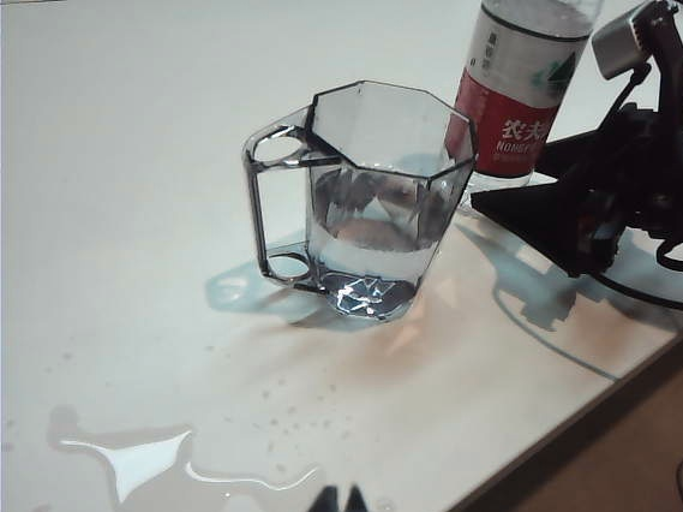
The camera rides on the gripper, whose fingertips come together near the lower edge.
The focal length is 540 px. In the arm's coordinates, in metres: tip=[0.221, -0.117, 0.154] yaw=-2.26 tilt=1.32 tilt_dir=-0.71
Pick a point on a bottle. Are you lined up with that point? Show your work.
Bottle: at (529, 42)
Going straight down, the gripper lands: below the image
Error right in the image ≈ 0.081 m
Error up in the image ≈ 0.273 m
Image right, in the arm's axes = (cos(yaw), sin(yaw)) = (cos(-2.26), sin(-2.26)) = (-0.636, -0.772)
Image up, in the arm's axes = (-sin(yaw), cos(yaw)) = (0.772, -0.636)
Move = error right × image right + error up × image up = 0.081 × (-0.636, -0.772) + 0.273 × (0.772, -0.636) = (0.159, -0.236) m
Target = tip + move = (0.221, -0.117) + (0.159, -0.236) = (0.380, -0.353) m
Length of the move = √(0.159² + (-0.236)²) = 0.285 m
Lined up (within 0.02 m)? 0.285 ≥ 0.02, so no
